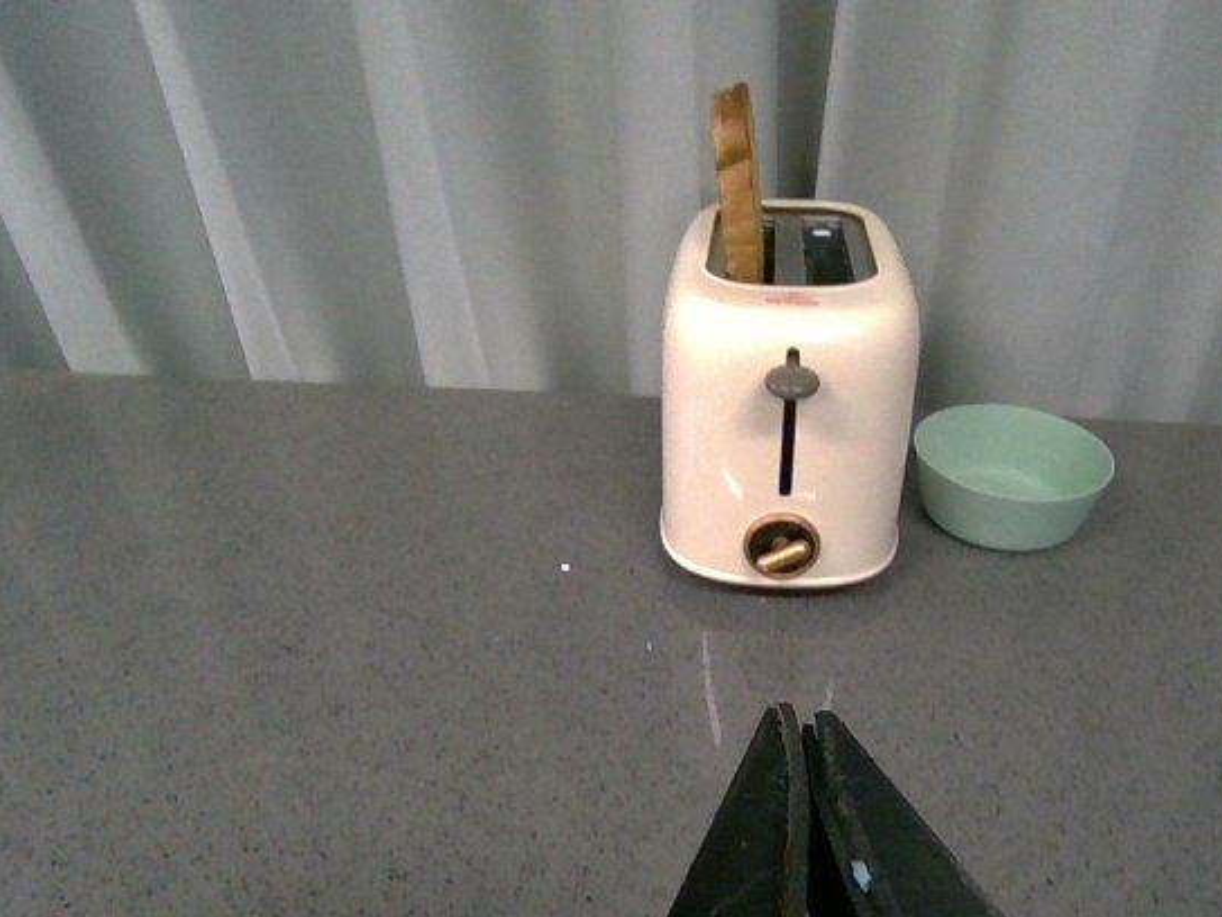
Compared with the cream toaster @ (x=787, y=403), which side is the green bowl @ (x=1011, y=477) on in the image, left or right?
right
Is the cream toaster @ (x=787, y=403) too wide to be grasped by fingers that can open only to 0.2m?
no
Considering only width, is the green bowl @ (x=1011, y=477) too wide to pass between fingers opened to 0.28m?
no
